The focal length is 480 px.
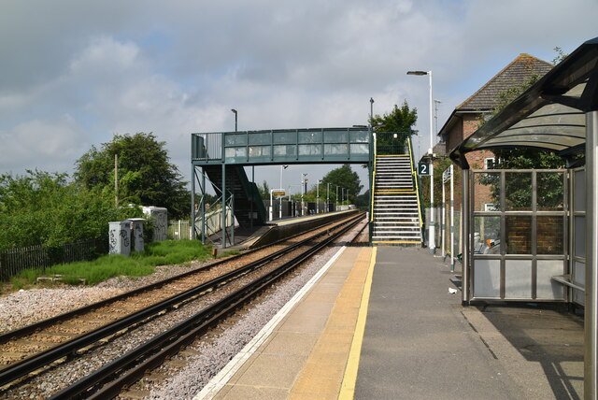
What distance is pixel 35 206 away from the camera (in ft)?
55.5

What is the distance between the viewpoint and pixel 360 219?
223ft

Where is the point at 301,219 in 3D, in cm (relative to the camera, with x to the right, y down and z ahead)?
(22, 184, 4597)

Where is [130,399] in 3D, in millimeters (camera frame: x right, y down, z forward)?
(-1854, 2193, 5262)

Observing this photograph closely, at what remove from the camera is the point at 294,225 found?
35.2 meters

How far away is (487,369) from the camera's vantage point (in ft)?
17.8

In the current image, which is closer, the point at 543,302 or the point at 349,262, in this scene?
the point at 543,302

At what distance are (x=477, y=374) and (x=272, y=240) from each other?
76.3 feet

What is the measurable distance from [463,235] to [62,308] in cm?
805

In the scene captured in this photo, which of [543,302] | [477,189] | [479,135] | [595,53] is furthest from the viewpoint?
[477,189]

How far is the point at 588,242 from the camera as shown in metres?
3.43

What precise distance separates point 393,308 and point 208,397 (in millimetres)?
4702

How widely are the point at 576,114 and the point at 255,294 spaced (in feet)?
25.6

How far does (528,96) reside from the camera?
4570 mm

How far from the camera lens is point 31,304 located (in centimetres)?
1027

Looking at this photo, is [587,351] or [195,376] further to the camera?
[195,376]

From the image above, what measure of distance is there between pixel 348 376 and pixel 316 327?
2.40 meters

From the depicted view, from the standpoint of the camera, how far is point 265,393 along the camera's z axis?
4902 mm

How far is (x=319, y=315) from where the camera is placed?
8.53m

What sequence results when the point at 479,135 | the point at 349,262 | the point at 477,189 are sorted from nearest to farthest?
the point at 479,135
the point at 349,262
the point at 477,189

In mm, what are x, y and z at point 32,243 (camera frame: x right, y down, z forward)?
(-8108, 1321, 14547)

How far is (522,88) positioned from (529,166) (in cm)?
319
